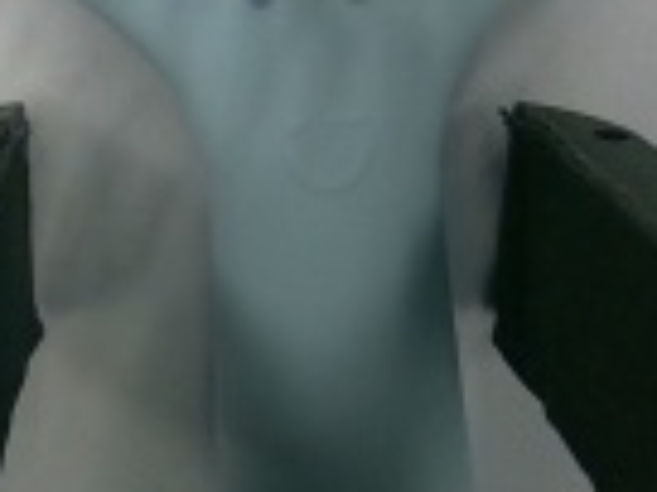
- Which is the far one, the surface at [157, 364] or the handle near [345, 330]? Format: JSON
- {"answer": "surface at [157, 364]"}
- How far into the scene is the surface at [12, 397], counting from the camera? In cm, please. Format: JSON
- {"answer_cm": 9}
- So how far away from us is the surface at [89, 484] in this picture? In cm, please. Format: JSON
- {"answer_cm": 12}
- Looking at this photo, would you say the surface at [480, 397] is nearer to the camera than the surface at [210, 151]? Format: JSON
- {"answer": false}
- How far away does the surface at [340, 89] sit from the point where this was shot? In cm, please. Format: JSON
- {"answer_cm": 8}
